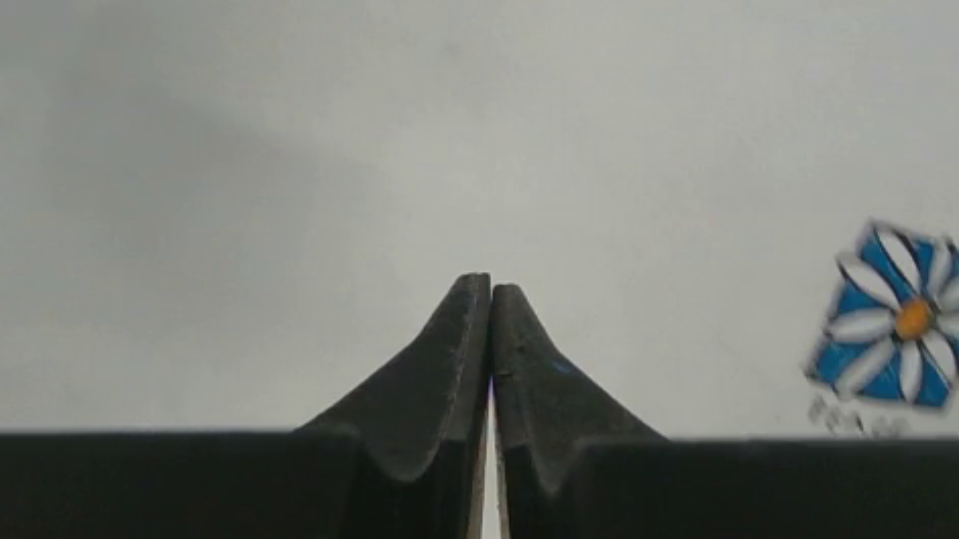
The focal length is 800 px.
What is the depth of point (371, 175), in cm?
25.6
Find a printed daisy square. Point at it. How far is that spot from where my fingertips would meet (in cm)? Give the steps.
Where the fingertips would meet: at (489, 299), depth ≈ 14.9 cm
Printed daisy square: at (909, 318), depth ≈ 31.7 cm
Ahead = object depth - fingertip depth = 31.7 - 14.9 = 16.8 cm
Right of the fingertips ≈ 16.6 cm
Down from the fingertips ≈ 2.8 cm
Distance = √(ahead² + right² + down²) = √(16.8² + 16.6² + 2.8²) = 23.8 cm
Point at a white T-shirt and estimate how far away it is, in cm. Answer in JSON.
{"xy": [772, 180], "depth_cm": 28.9}
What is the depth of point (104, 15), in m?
0.229
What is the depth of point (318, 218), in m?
0.255
